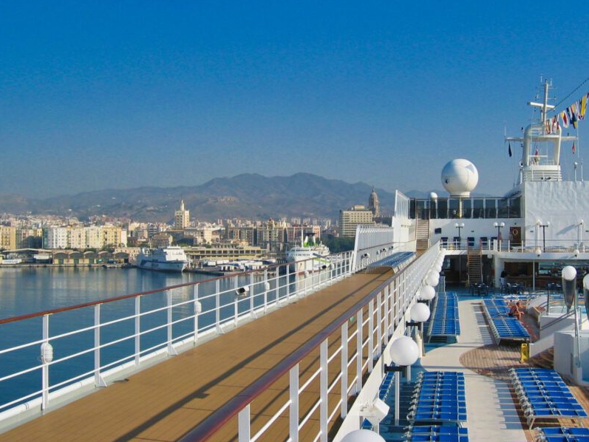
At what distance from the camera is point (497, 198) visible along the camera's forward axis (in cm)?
3547

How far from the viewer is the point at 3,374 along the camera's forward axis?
71.9ft

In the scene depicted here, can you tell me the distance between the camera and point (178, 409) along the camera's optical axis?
4.53m

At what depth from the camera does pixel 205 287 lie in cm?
5812

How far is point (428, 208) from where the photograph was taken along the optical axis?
1462 inches

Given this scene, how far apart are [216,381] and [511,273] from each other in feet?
104

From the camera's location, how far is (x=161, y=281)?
71.6 m

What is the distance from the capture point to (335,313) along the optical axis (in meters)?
9.21

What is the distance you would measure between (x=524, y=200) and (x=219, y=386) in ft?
103

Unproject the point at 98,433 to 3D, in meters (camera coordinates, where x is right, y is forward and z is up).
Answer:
(-1.18, 4.10, -1.28)

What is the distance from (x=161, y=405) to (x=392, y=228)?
27.3 m

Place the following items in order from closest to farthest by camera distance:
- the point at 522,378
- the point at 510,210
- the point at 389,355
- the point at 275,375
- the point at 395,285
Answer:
the point at 275,375 → the point at 389,355 → the point at 395,285 → the point at 522,378 → the point at 510,210

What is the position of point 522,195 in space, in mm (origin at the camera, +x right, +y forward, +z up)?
(11795, 34222, 1313)

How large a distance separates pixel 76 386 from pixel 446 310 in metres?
18.1

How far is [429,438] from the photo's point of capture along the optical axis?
29.1 ft

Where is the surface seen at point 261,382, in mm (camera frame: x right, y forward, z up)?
(-123, 2580, -616)

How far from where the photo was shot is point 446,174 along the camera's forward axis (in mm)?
39156

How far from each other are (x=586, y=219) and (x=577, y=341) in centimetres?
2169

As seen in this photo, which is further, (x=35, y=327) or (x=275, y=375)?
(x=35, y=327)

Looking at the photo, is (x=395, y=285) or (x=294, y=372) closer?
(x=294, y=372)

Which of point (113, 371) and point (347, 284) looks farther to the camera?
point (347, 284)

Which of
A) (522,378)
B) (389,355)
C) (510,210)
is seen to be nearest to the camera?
(389,355)

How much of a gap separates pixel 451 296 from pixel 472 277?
628 cm
